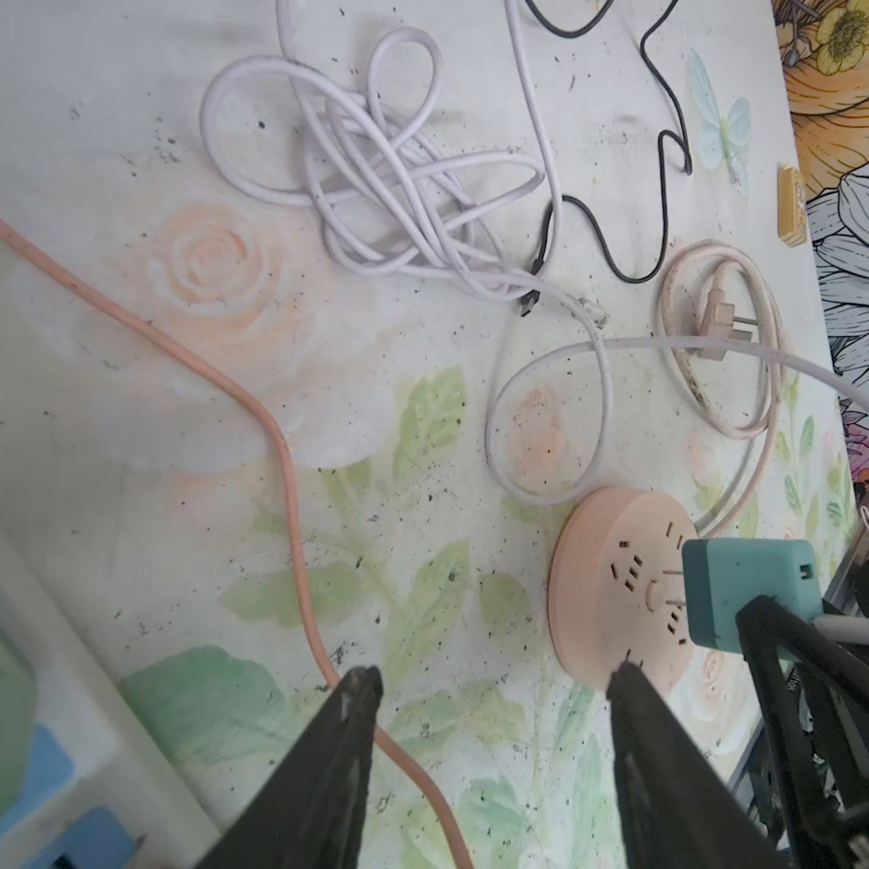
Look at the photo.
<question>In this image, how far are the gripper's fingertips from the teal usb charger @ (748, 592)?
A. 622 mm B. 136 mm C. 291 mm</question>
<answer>B. 136 mm</answer>
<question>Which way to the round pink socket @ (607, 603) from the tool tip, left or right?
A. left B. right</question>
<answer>B. right</answer>
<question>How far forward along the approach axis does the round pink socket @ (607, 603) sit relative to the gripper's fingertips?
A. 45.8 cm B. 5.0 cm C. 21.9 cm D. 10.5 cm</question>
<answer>D. 10.5 cm</answer>
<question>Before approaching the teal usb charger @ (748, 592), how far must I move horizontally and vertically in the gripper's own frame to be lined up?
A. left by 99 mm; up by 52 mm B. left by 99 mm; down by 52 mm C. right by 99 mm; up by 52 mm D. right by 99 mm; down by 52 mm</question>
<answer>D. right by 99 mm; down by 52 mm</answer>
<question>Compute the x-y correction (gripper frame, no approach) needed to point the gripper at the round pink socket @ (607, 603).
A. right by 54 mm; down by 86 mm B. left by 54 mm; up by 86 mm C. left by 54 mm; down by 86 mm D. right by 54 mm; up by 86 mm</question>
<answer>A. right by 54 mm; down by 86 mm</answer>
